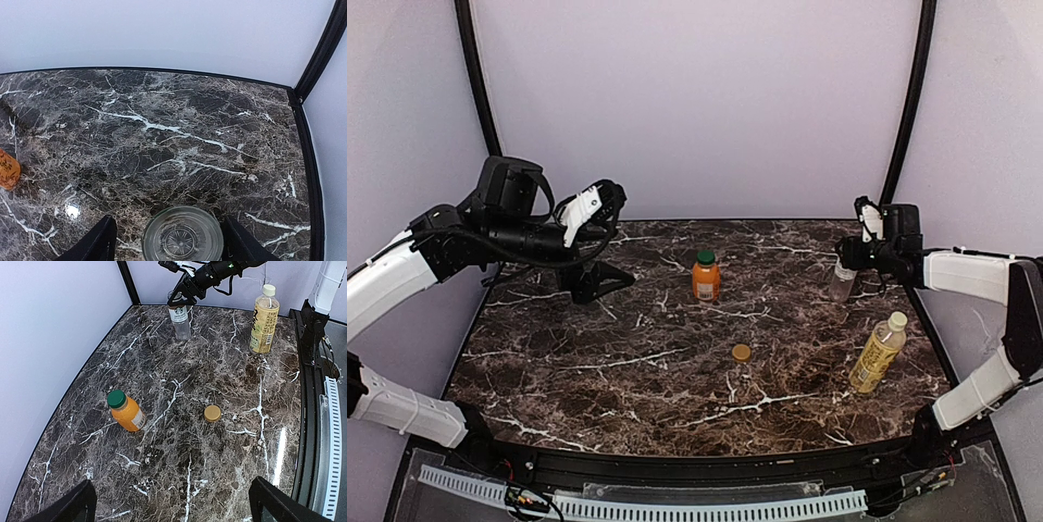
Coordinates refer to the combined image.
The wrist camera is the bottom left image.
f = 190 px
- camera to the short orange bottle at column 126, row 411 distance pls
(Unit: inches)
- 15 in
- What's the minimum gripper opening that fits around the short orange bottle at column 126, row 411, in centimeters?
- 6 cm
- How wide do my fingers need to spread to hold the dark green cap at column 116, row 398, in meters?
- 0.04 m
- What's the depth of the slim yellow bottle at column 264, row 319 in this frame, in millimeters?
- 386 mm
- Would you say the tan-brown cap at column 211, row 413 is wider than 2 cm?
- Yes
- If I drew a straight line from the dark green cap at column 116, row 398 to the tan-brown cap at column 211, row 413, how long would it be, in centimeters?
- 21 cm
